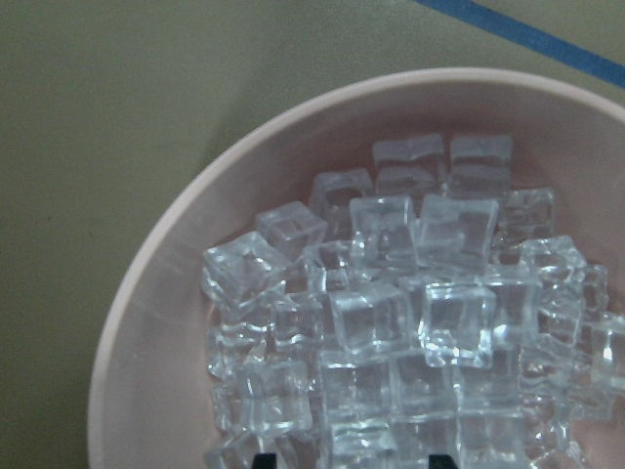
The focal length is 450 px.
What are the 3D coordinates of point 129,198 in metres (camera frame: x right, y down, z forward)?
(-0.087, -0.016, 0.212)

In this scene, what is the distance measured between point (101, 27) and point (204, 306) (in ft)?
0.456

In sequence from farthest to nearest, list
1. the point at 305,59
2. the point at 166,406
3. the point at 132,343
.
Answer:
the point at 305,59 > the point at 166,406 > the point at 132,343

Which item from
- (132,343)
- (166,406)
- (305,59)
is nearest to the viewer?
(132,343)

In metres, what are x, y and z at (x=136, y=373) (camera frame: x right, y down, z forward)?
(-0.053, 0.042, 0.136)

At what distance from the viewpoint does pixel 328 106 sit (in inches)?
4.63

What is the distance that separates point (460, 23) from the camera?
0.705 feet

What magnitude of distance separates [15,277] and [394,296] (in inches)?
6.98

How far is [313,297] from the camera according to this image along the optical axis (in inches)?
6.59

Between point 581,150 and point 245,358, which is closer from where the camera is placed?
point 581,150

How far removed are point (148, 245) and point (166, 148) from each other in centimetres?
10.7

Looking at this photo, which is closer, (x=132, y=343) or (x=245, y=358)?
(x=132, y=343)

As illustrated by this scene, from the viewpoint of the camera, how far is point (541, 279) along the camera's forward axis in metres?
0.166

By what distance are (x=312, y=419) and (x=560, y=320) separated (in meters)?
0.100

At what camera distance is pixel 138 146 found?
21.1cm

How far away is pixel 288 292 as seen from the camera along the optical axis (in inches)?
6.70

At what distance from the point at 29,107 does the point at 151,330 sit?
13.7 cm

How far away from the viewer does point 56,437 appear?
21.8cm

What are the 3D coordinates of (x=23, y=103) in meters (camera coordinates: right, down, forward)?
(-0.133, -0.060, 0.207)

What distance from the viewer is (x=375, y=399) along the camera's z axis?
0.164 meters

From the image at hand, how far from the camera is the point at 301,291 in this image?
170mm

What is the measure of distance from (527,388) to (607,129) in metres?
0.099
